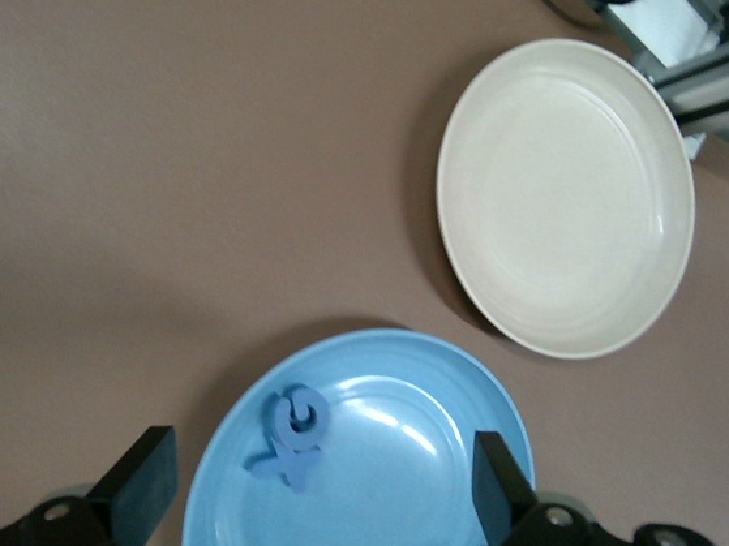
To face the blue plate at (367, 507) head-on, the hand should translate 0.02 metres to the right and 0.09 metres down.
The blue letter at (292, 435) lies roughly 0.11 metres from the fingertips.
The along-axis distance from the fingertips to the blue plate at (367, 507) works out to 0.12 metres.
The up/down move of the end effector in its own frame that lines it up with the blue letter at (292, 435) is 0.04 metres down.
